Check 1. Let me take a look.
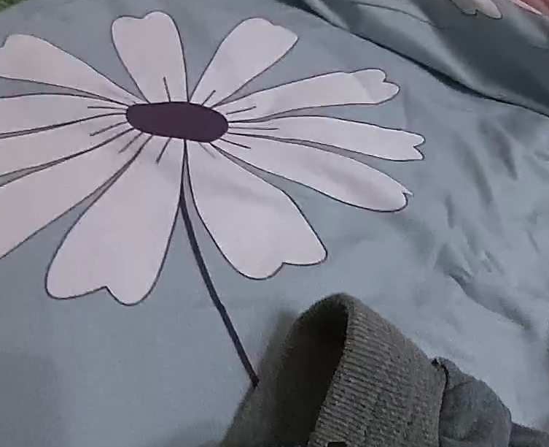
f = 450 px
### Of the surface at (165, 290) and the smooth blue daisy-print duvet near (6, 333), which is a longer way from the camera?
The surface at (165, 290).

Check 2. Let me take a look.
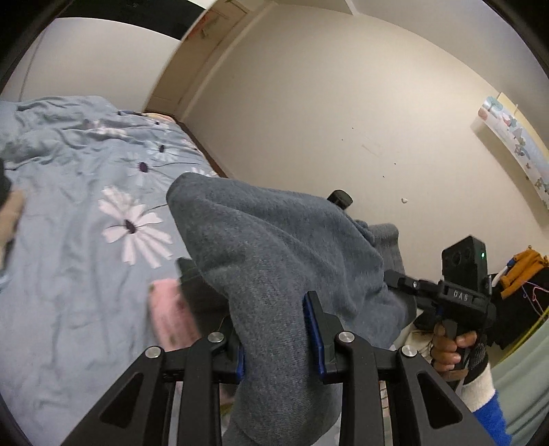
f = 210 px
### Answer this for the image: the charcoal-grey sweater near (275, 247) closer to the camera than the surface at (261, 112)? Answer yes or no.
Yes.

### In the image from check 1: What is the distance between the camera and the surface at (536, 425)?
17.5 cm.

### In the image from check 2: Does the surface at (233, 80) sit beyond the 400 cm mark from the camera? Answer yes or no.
No.

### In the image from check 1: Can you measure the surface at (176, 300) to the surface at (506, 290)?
16.4 cm.

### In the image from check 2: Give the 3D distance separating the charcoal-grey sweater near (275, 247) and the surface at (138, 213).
51.2 cm.

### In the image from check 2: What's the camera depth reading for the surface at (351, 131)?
139.9 cm.

